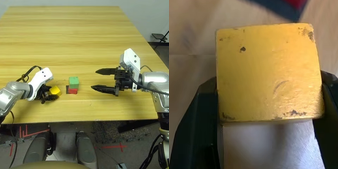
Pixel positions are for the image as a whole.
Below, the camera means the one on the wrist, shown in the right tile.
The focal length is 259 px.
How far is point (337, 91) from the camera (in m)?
0.10
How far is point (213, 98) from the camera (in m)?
0.10
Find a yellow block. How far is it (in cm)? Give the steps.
Location: (269, 72)
Endpoints: (216, 77), (320, 69)
Apparent size = sqrt((320 - 216)^2 + (77 - 69)^2) = 104 px
Real size: about 4.1 cm
Depth = focal length * real size / apparent size = 259 * 4.1 / 104 = 10.2 cm
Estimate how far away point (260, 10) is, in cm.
16.6
